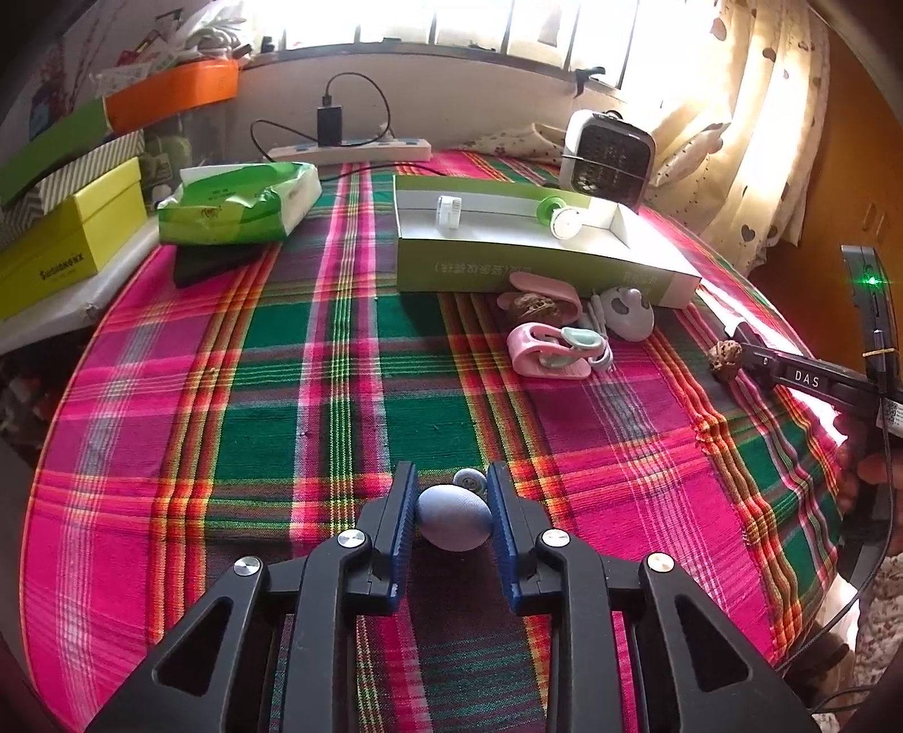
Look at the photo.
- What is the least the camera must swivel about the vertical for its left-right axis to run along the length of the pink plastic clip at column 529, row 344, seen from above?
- 3 degrees
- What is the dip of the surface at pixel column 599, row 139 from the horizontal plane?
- 88 degrees
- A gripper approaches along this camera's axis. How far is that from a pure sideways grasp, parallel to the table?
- 46 degrees
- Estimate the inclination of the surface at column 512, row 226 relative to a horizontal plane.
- 1 degree
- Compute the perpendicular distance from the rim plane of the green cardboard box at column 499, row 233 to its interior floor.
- 35 mm
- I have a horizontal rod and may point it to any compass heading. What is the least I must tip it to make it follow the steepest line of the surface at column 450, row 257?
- 89 degrees
